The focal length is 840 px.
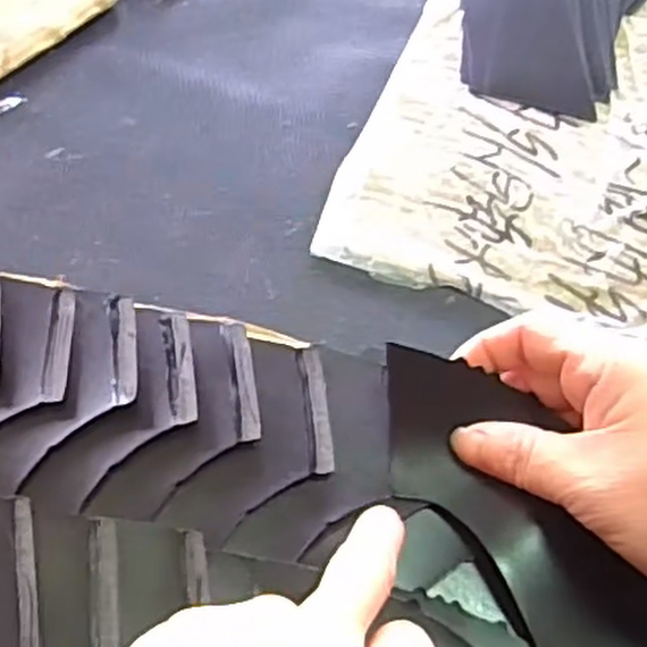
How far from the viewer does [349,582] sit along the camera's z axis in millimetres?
218

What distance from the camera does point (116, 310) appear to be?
1.009ft

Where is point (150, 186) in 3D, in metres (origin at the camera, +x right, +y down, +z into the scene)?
(-0.075, -0.059, 0.357)

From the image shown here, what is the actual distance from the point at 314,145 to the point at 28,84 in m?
0.135

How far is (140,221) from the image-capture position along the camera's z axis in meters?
0.347

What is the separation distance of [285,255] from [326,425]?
3.34 inches

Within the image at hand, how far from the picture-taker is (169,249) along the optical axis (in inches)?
13.36

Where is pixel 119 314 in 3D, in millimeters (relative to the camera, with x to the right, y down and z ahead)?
(-76, -3, 306)

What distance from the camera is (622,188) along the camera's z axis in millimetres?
371

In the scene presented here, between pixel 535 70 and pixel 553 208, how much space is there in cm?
7.7

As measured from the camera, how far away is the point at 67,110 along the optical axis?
372 millimetres

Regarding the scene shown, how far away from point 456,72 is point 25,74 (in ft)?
0.660

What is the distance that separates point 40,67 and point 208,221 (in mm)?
118

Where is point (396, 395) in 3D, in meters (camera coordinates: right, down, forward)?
(0.024, 0.024, 0.287)

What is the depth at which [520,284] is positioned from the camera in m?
0.346

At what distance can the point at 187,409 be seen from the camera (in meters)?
0.282

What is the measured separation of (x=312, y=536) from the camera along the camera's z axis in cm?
26.7
